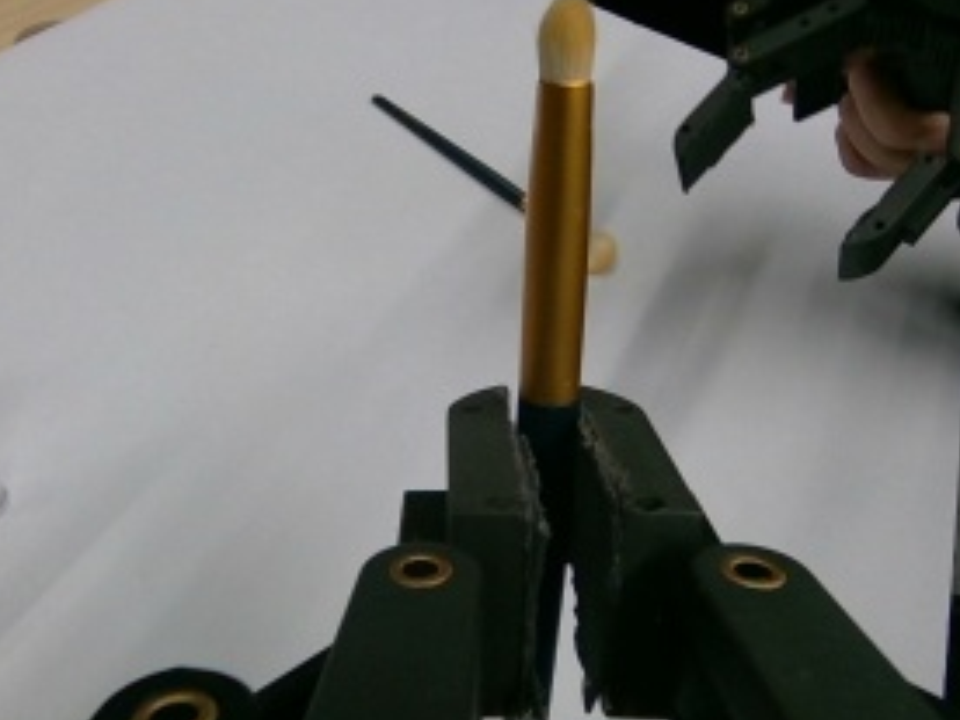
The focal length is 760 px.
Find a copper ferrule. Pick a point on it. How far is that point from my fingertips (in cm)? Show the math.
Where the fingertips would meet: pixel (537, 453), depth ≈ 11.4 cm
Copper ferrule: pixel (558, 203), depth ≈ 8.6 cm
Ahead = object depth - fingertip depth = 8.6 - 11.4 = -2.8 cm
Right of the fingertips ≈ 0.0 cm
Down from the fingertips ≈ -3.0 cm
Distance = sqrt(ahead^2 + right^2 + down^2) = sqrt((-2.8)^2 + 0.0^2 + (-3.0)^2) = 4.1 cm
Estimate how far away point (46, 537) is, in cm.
24.1
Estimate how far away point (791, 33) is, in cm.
26.6
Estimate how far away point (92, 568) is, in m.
0.24
